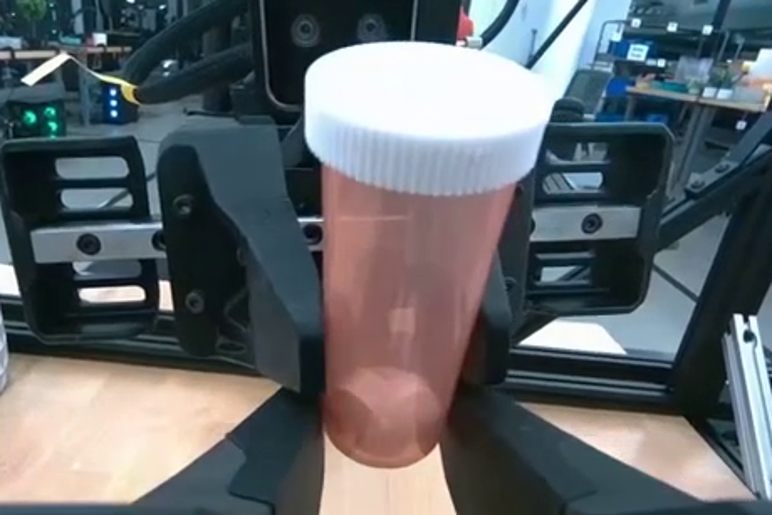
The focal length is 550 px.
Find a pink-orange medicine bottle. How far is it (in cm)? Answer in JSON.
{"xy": [427, 111], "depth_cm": 5.2}
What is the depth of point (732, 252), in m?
0.431
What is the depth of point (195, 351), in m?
0.146
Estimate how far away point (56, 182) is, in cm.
15.1
